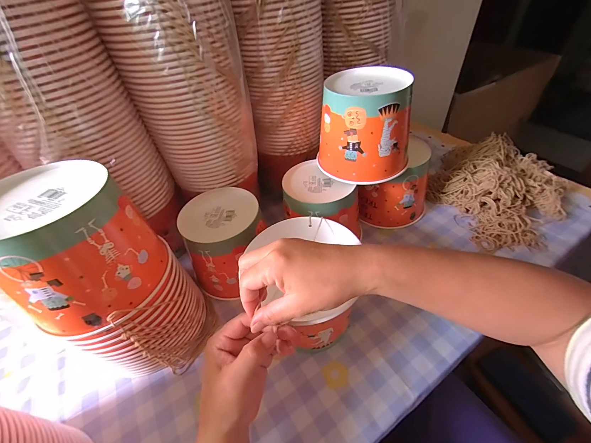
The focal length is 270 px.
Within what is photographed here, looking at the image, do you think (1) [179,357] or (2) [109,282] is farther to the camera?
(1) [179,357]

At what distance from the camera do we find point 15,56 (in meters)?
0.262

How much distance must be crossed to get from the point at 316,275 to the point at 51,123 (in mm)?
350

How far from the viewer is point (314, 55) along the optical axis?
0.435 meters

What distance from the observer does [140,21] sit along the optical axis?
0.986 ft

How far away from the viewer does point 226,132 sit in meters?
0.423

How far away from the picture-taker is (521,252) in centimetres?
48.2

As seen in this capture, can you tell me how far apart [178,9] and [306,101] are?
23.6 cm

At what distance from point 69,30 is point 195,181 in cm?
23.3

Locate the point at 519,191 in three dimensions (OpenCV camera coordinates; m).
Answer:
(0.437, -0.059, 0.520)

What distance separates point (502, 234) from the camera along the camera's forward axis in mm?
495

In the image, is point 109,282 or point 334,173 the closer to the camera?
point 109,282

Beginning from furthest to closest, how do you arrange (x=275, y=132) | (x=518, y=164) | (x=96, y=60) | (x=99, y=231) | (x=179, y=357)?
(x=518, y=164) > (x=275, y=132) > (x=179, y=357) > (x=96, y=60) > (x=99, y=231)

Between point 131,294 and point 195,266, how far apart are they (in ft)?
0.467

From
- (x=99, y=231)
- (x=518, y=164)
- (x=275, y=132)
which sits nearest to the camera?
(x=99, y=231)

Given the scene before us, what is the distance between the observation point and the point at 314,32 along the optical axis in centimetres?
41.8

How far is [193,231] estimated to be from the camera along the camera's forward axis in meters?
0.410

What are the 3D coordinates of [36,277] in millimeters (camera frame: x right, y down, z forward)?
(-235, 51, 241)

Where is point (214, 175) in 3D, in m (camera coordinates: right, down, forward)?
(-0.140, -0.079, 0.455)

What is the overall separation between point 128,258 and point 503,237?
60.3cm

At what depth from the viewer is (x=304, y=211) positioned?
0.442m

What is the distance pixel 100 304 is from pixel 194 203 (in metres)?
0.216

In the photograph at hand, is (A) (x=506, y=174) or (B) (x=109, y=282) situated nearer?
(B) (x=109, y=282)
